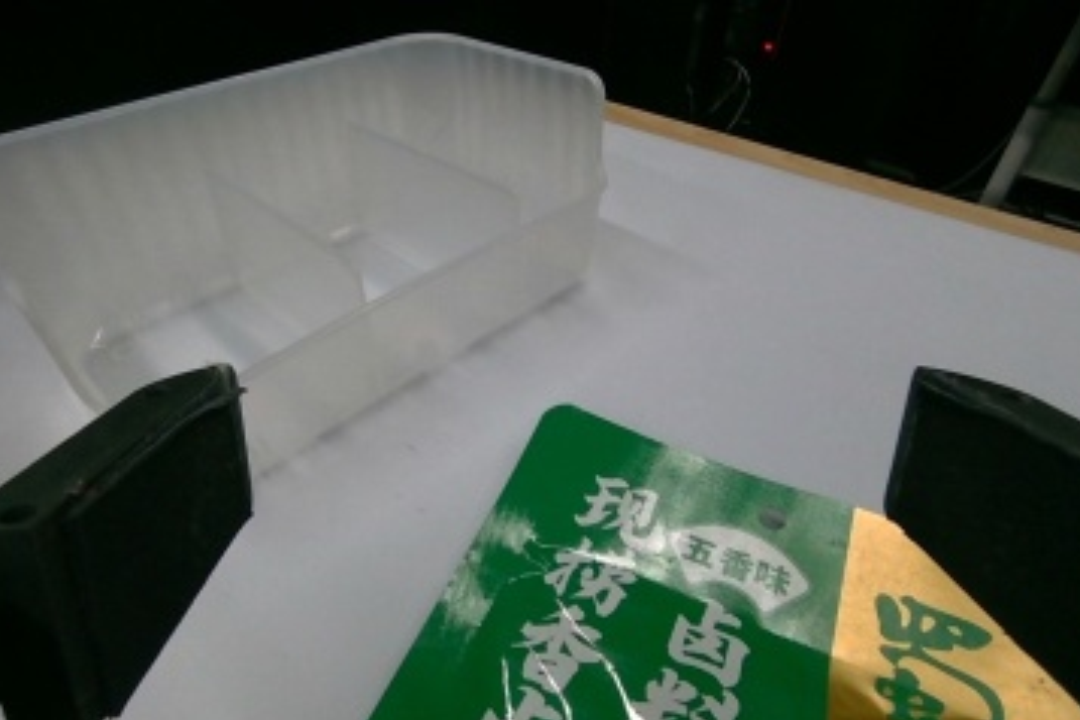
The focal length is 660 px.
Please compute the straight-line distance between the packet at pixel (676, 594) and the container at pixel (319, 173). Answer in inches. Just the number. 10.3
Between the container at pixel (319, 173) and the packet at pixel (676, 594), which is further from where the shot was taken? container
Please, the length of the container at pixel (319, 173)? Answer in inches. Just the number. 9.7
